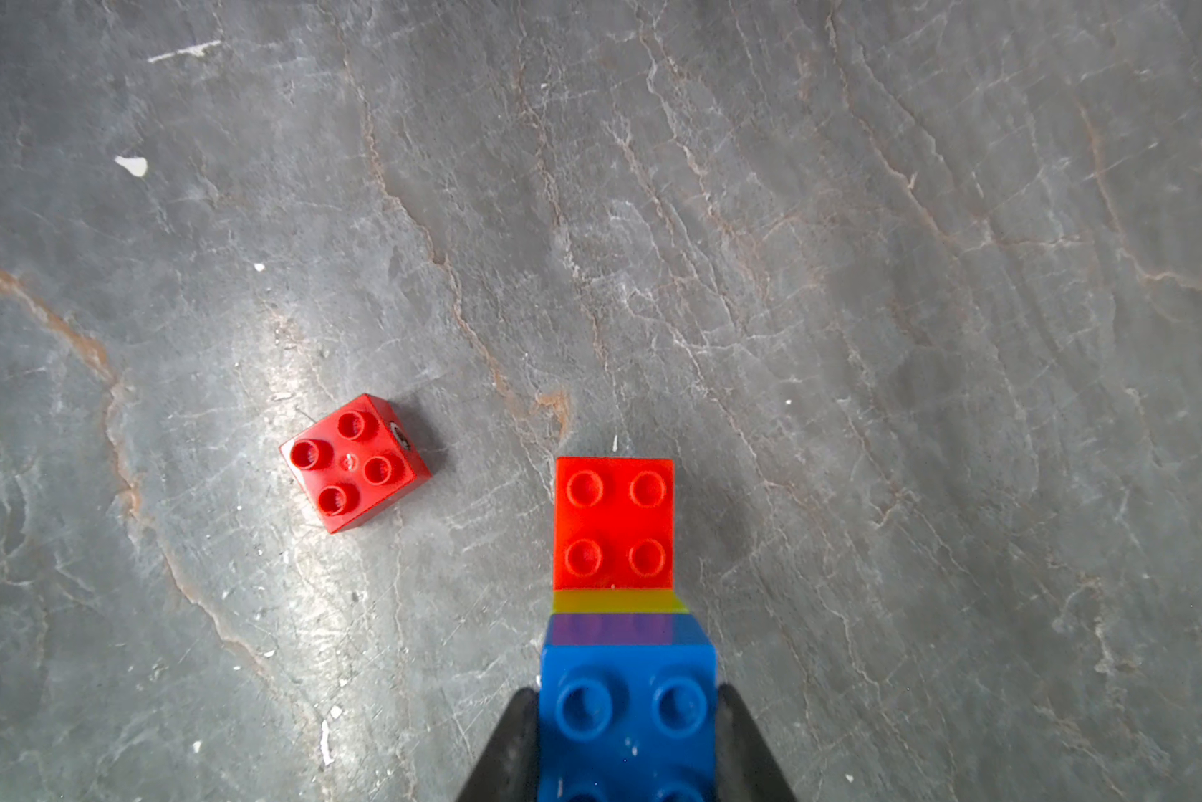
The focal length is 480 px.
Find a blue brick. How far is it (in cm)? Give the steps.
Location: (625, 709)
Edge pixels: (539, 727), (713, 730)
Size in pixels = √((713 − 539)² + (730 − 727)²) = 174 px
Actual size ≈ 3.0 cm
Distance = focal length × actual size ÷ size in pixels = 480 × 3.0 ÷ 174 = 8.3 cm
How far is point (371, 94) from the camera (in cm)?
18.5
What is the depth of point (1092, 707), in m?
0.197
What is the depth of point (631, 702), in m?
0.082
